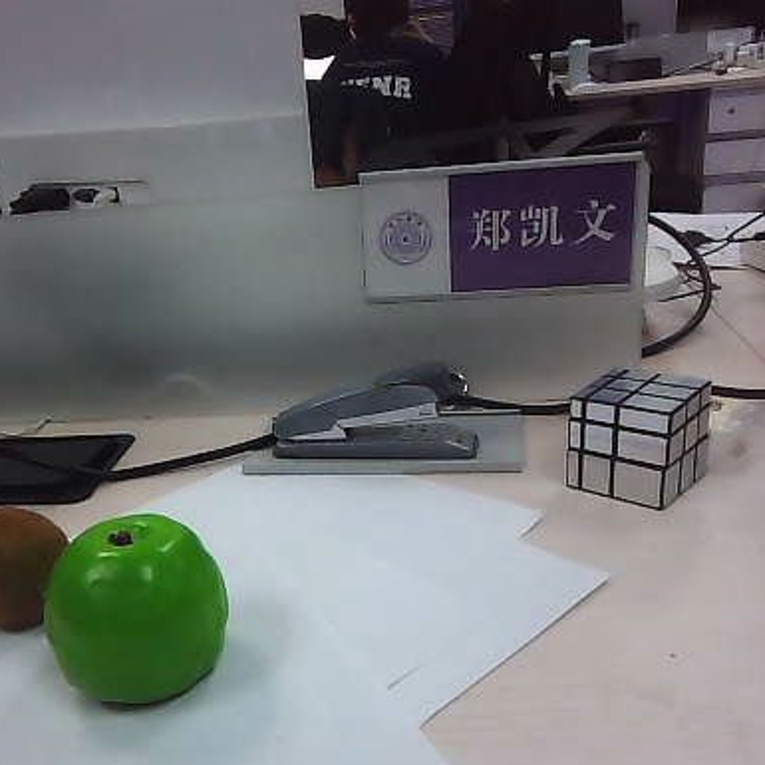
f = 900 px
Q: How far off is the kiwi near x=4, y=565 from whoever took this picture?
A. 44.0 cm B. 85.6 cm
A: A
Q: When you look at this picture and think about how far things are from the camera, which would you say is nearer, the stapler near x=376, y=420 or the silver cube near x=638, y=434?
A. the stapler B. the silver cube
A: B
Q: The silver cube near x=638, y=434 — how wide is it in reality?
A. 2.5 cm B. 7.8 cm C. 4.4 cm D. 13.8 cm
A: B
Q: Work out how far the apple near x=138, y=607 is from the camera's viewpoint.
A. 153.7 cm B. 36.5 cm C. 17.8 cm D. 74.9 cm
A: B
